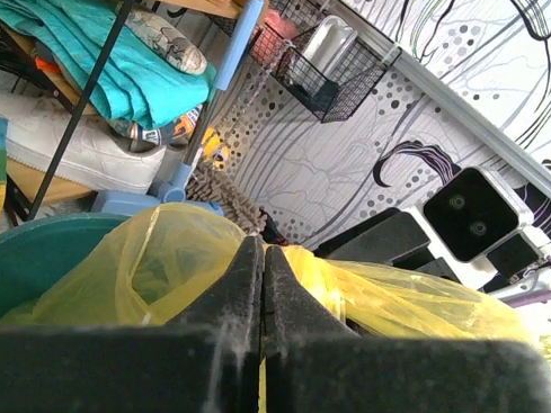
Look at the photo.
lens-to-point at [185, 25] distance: 36.3 inches
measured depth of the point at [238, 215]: 33.7 inches
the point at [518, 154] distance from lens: 28.7 inches
